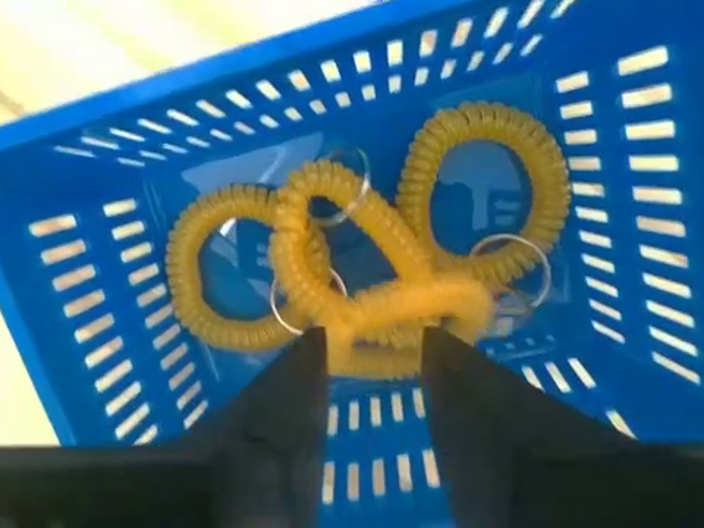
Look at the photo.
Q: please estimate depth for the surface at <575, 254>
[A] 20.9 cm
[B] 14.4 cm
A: B
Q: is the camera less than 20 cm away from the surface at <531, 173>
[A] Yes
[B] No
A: A
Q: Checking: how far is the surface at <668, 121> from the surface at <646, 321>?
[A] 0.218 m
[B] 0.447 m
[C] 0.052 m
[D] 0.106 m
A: C
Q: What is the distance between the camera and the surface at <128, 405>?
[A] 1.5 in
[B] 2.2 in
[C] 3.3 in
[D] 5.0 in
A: D
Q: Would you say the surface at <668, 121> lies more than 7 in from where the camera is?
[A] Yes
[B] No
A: B
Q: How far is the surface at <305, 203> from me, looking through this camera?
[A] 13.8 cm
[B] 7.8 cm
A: A
